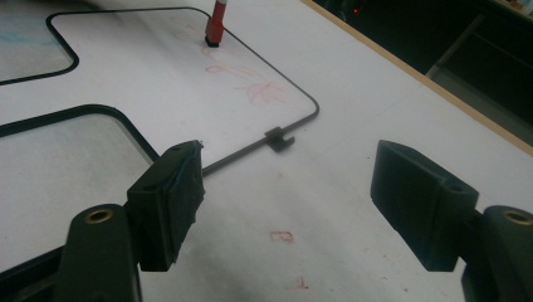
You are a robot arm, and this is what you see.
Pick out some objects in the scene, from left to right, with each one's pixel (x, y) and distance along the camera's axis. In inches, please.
red marker: [214, 29]; 10.3 in
black plastic clip: [275, 140]; 8.3 in

